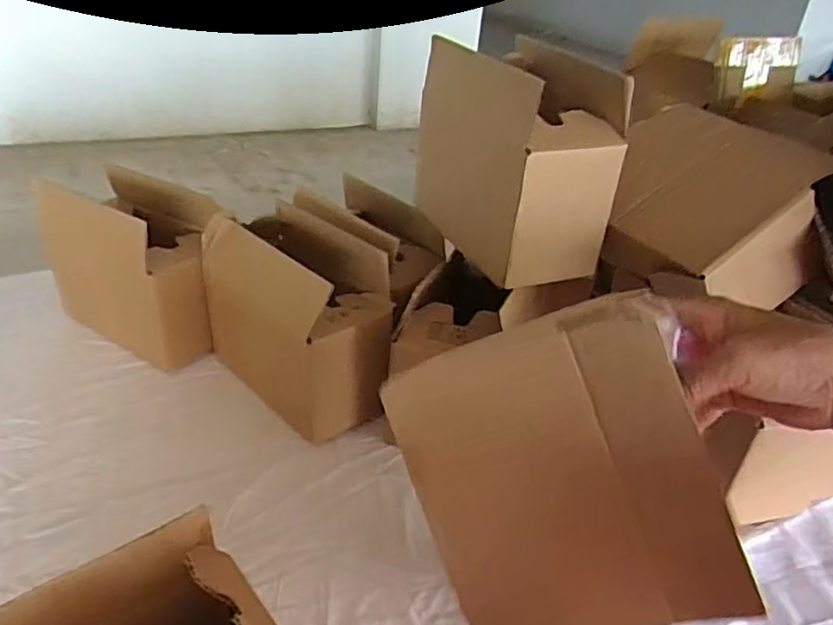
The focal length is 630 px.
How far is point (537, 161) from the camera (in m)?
0.48
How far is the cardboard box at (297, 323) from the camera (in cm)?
59.2
